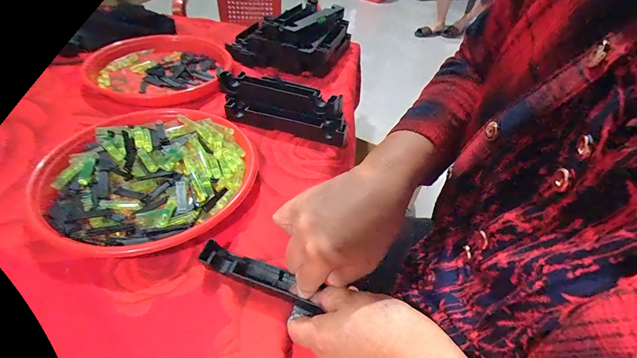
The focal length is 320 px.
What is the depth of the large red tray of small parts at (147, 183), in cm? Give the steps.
Edge pixels: (28, 212), (256, 153)
Physical size ≈ 29.2 cm
Size in pixels = √((256 − 28)² + (212 − 153)²) = 236 px
Distance = focal length × physical size ÷ size in pixels = 320 × 29.2 ÷ 236 = 39.6 cm
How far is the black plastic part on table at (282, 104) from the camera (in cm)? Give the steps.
Edge pixels: (221, 91), (345, 121)
Physical size ≈ 19.5 cm
Size in pixels = √((345 − 221)² + (121 − 91)²) = 128 px
Distance = focal length × physical size ÷ size in pixels = 320 × 19.5 ÷ 128 = 48.8 cm
